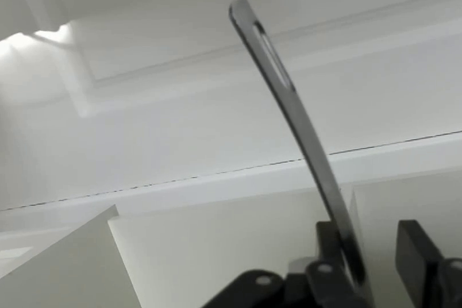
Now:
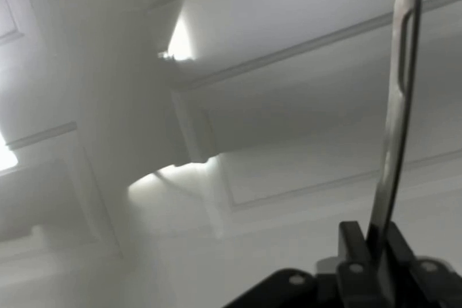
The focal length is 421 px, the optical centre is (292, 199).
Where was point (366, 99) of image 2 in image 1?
out of view
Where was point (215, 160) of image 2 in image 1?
[67, 28]
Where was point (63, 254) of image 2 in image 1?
out of view
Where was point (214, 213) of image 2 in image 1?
[75, 89]
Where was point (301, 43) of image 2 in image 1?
out of view
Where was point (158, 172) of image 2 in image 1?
[7, 41]
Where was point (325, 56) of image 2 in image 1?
out of view
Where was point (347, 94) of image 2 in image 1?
out of view
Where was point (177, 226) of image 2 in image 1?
[39, 102]
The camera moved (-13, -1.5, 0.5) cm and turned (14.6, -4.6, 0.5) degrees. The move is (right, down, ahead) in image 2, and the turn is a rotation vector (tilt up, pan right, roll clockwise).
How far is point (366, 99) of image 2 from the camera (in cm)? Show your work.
Same point in image 1: out of view, so can't triangulate
Depth by eye ≈ 51.0 cm
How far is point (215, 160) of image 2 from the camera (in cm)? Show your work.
Same point in image 1: (67, 28)
Lens distortion: small
Without the rotation = (67, 28) rotated by (-14.6, 4.6, -0.5) degrees = (121, 149)
Disparity in x = 121 - 215 = -94 px
Pixels from centre = 121 - 292 = -171 px
Depth = (focal length · move right - pixels from centre · move ahead) / disparity = (421 · (-13) - (-171) · 0.5) / (-94) = (-5473 - (-85.5)) / (-94) = -5387.5 / (-94) = 57.3 cm
